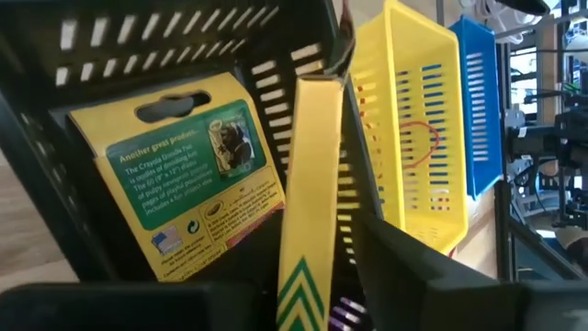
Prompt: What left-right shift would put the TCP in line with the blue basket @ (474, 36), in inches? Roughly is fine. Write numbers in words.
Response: right by seven inches

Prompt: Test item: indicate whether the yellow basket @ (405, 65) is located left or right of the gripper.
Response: right

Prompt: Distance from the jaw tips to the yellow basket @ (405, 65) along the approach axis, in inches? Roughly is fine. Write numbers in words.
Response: six inches

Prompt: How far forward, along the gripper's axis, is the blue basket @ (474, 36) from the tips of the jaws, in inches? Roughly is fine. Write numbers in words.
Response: nine inches

